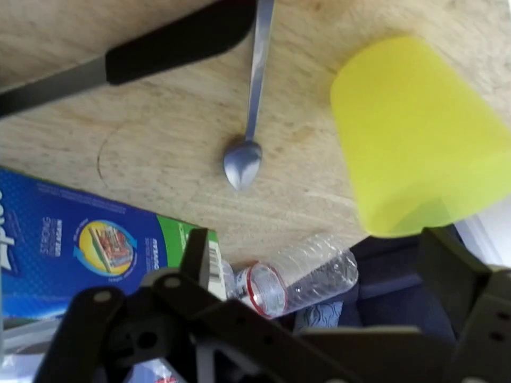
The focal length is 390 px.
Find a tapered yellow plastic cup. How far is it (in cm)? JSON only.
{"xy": [413, 138], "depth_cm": 15.7}
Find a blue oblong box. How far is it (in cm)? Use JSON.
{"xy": [78, 250], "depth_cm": 24.0}
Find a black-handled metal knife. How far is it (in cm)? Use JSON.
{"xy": [131, 64], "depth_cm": 16.5}
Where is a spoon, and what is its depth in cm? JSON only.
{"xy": [256, 91], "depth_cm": 20.8}
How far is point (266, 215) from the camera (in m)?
0.34
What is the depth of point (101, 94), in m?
0.19
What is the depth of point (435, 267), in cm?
14.8
